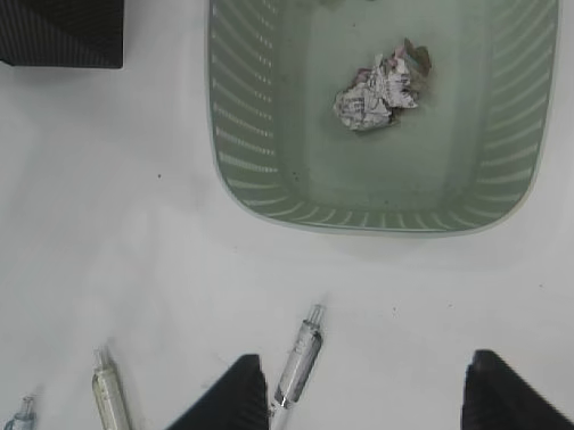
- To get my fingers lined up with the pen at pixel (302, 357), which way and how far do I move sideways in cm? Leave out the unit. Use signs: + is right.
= -3.3
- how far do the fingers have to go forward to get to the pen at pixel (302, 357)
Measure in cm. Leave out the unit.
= 17.9
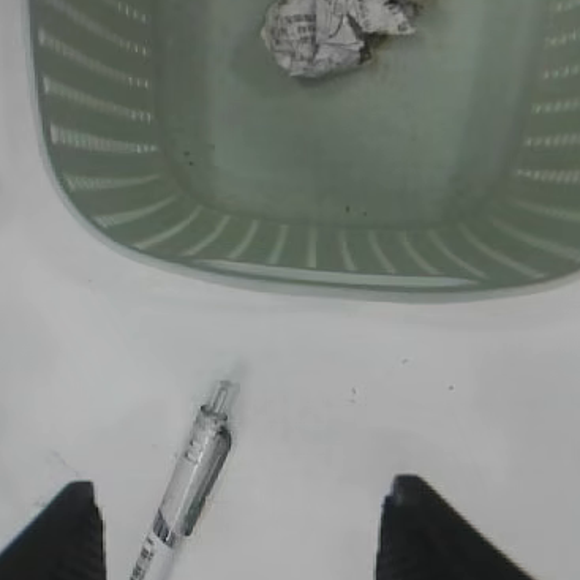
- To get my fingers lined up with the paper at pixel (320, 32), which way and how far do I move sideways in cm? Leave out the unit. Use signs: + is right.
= 2.9
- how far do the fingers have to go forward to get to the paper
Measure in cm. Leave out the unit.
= 15.9
